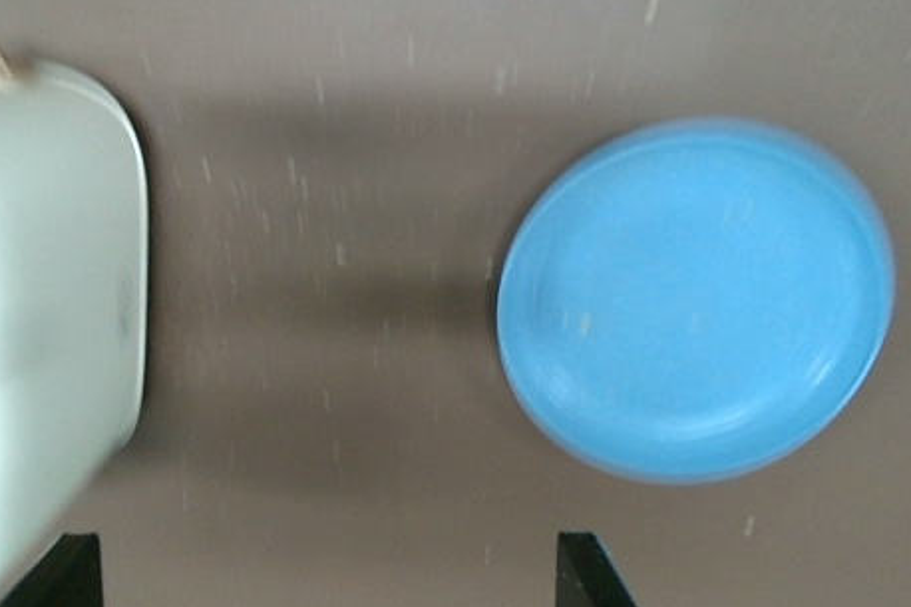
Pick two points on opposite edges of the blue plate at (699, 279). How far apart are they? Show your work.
Actual span ≈ 20.3 cm
Opposite edges: (498, 301), (892, 301)
Span in the image = 892 - 498 = 394 px
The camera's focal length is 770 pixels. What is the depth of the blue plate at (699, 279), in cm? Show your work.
Depth = focal length · actual span / span in the image = 770 · 20.3 / 394 = 39.7 cm
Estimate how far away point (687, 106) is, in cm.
39.8
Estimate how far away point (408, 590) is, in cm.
50.8
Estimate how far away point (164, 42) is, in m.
0.412
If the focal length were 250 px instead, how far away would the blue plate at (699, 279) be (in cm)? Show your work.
Depth = focal length · actual span / span in the image = 250 · 20.3 / 394 = 12.9 cm
